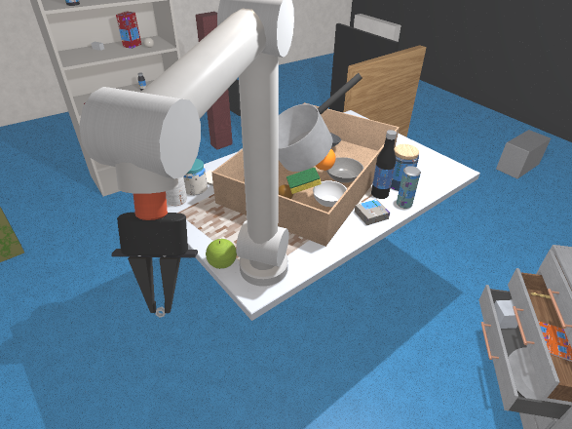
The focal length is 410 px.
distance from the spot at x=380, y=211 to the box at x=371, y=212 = 0.1 ft
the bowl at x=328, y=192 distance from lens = 4.5 ft
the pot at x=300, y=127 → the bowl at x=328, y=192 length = 0.9 ft
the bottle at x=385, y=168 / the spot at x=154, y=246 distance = 3.0 ft
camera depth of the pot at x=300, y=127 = 4.8 ft
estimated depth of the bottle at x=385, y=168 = 4.3 ft
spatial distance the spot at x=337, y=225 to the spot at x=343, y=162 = 1.1 ft
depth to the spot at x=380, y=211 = 4.2 ft
